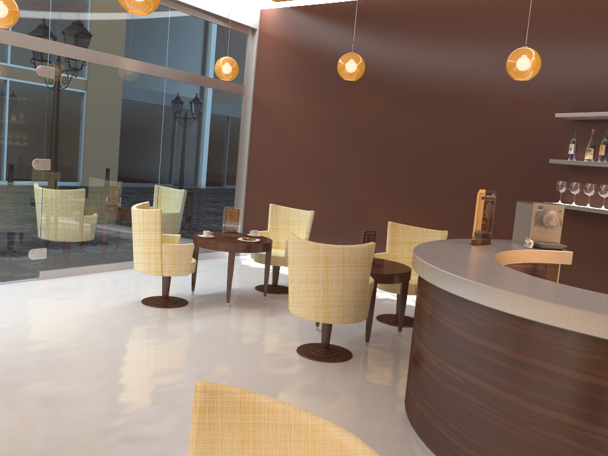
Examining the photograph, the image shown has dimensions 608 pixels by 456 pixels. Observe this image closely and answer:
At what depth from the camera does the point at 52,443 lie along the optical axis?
3.16 m

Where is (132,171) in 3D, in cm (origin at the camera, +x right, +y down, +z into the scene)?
(-218, -71, 747)

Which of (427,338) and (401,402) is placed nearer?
(427,338)

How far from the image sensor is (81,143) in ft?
22.4

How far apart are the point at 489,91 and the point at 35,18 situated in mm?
4993

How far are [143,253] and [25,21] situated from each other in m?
2.75

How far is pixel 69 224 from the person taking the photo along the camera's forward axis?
22.5ft

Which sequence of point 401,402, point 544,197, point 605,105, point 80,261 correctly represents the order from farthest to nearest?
point 80,261, point 544,197, point 605,105, point 401,402

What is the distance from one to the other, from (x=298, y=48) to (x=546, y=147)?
3.98m

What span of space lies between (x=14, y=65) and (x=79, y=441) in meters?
4.40

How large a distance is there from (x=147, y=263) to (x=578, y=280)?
422cm

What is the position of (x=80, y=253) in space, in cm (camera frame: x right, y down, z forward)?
(-266, 30, 702)

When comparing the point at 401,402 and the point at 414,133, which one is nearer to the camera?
the point at 401,402

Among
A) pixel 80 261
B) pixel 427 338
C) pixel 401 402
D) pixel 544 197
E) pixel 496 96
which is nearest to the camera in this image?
pixel 427 338

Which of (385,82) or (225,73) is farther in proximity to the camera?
(385,82)

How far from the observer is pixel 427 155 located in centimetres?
724

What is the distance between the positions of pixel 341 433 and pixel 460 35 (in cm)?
636

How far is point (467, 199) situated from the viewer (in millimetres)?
6835

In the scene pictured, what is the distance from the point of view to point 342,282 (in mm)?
4572

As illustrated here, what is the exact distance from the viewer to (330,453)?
4.62 ft

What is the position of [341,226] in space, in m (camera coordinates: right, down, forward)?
(0.52, -0.03, 8.15)

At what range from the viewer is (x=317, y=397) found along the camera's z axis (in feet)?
13.3

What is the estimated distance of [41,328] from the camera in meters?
5.00
